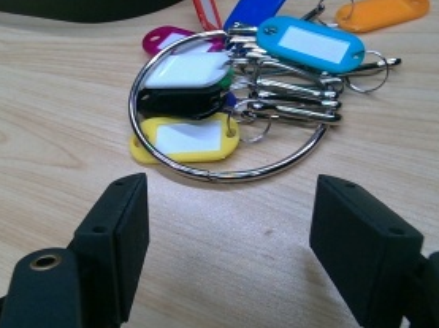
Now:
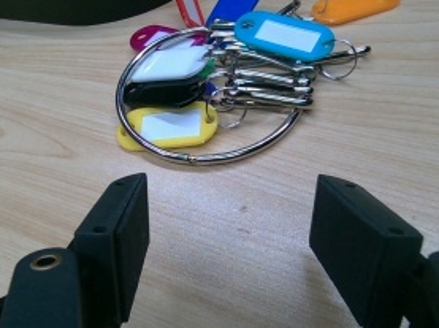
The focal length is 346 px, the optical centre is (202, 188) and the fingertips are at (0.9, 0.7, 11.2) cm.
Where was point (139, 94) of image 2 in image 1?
[153, 101]
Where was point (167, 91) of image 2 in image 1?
[184, 100]
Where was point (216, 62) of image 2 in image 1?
[235, 69]
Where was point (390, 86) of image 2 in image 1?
[422, 102]
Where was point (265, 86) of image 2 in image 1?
[290, 99]
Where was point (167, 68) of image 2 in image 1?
[183, 75]
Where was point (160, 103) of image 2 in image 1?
[177, 114]
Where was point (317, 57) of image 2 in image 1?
[346, 69]
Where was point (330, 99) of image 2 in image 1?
[358, 114]
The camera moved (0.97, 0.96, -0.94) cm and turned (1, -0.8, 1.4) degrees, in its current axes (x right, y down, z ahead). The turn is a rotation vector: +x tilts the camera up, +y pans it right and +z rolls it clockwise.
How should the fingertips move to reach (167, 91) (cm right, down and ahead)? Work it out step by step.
In image 1: (184, 100)
Lens distortion: small
Corrected for the turn = (184, 100) rotated by (-1, 0.8, -1.4) degrees = (187, 107)
Parallax in x = 187 - 167 = 20 px
Pixels from centre = 187 - 202 = -15 px
Depth = (focal length * move right - pixels from centre * move ahead) / parallax = (346 * 0.97 - (-15) * (-0.94)) / 20 = (335.62 - 14.1) / 20 = 321.52 / 20 = 16.1 cm
Right of the camera = (x - centre x) * depth / focal length = (167 - 202) * 16.1 / 346 = -1.6 cm
Down from the camera = (y - centre y) * depth / focal length = (91 - 188) * 16.1 / 346 = -4.5 cm
From the fingertips = (right, down, depth) - fingertips = (-1.6, -4.5, 16.1) - (0.9, 0.7, 11.2) = (-2.5, -5.2, 4.9) cm
Would closing now pinch that exact spot? no
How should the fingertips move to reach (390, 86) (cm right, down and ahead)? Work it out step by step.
In image 1: (422, 102)
Lens distortion: small
Corrected for the turn = (422, 102) rotated by (-1, 0.8, -1.4) degrees = (426, 102)
Parallax in x = 426 - 390 = 36 px
Pixels from centre = 426 - 202 = 224 px
Depth = (focal length * move right - pixels from centre * move ahead) / parallax = (346 * 0.97 - 224 * (-0.94)) / 36 = (335.62 - (-210.56)) / 36 = 546.18 / 36 = 15.2 cm
Right of the camera = (x - centre x) * depth / focal length = (390 - 202) * 15.2 / 346 = 8.3 cm
Down from the camera = (y - centre y) * depth / focal length = (86 - 188) * 15.2 / 346 = -4.5 cm
From the fingertips = (right, down, depth) - fingertips = (8.3, -4.5, 15.2) - (0.9, 0.7, 11.2) = (7.4, -5.2, 4.0) cm
Would closing now pinch that exact spot? no
